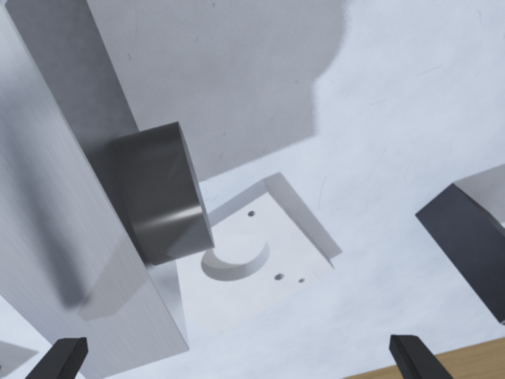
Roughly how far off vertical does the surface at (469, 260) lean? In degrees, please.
0
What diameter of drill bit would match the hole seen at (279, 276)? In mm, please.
8
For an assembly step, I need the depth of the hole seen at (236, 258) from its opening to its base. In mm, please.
12
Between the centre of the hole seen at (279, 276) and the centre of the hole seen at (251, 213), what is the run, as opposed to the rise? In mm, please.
76
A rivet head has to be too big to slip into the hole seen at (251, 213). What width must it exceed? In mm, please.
5
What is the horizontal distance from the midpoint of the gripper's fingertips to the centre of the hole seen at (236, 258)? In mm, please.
94
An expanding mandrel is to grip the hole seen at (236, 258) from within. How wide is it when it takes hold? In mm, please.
49
